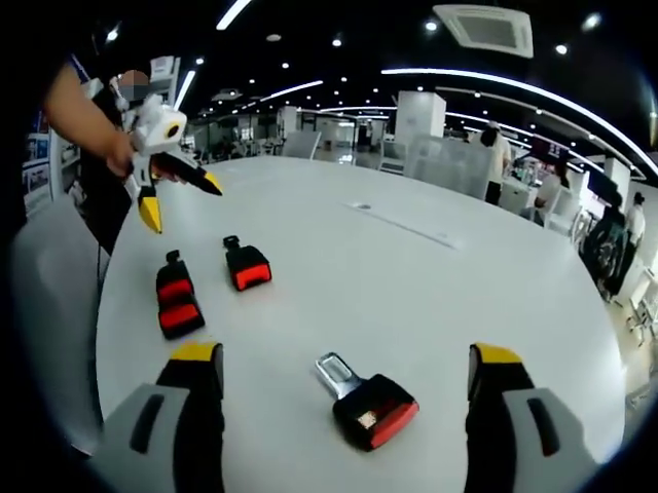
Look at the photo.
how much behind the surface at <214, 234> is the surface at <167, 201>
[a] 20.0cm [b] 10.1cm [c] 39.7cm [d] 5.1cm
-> a
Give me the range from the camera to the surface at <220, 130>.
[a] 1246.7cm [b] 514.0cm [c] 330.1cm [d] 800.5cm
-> b
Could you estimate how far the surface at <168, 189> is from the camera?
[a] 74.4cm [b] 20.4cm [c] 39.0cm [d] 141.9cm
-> a
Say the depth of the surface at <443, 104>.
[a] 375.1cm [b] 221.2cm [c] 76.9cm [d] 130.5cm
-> a
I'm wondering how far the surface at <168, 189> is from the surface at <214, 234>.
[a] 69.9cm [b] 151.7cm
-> a
